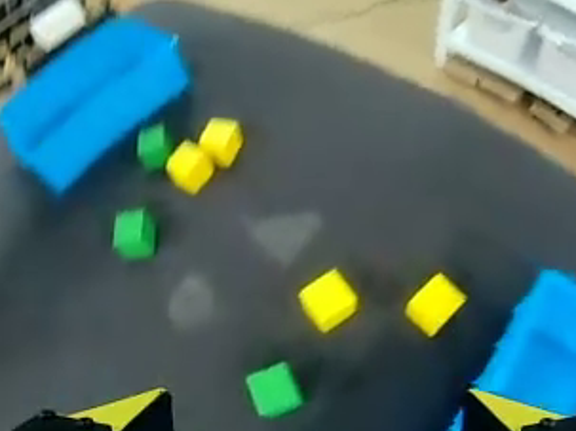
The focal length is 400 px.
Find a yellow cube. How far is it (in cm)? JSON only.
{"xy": [329, 302], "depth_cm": 28.9}
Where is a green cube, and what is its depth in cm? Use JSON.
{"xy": [274, 392], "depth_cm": 26.0}
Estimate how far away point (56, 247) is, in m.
0.357
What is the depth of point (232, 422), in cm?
27.9
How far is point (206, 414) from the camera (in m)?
0.282
